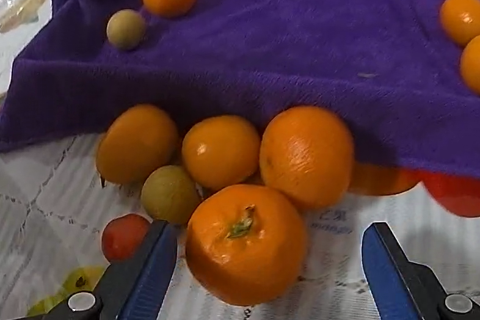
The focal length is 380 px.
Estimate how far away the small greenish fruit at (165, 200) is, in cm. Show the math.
Actual span ≈ 2.3 cm
Edge pixels: (150, 216), (190, 177)
Apparent span = √((190 − 150)² + (216 − 177)²) = 56 px
Distance = focal length × actual span ÷ apparent span = 380 × 2.3 ÷ 56 = 15.6 cm
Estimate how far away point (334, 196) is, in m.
0.134
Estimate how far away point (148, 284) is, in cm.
8.2
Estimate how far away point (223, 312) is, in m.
0.130
